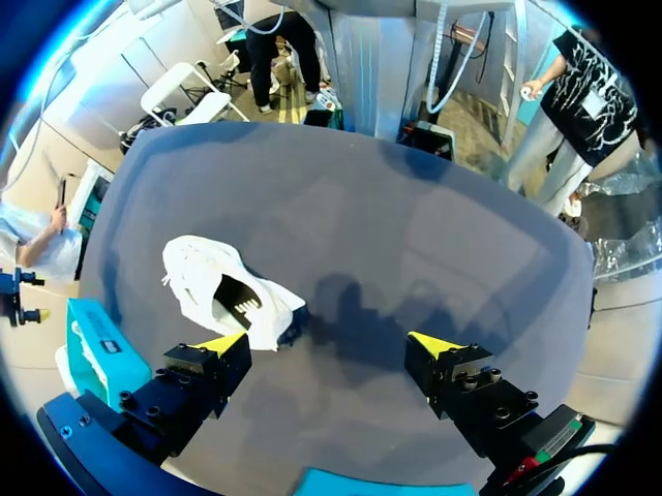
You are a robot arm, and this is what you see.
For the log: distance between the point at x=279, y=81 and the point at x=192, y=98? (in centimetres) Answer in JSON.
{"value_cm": 91.0}

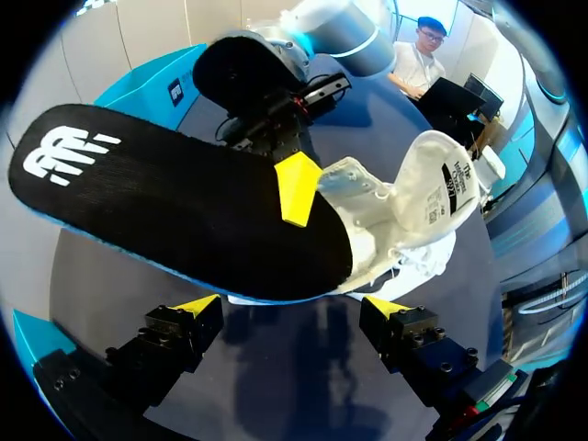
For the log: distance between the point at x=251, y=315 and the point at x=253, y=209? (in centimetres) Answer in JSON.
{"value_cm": 14.4}

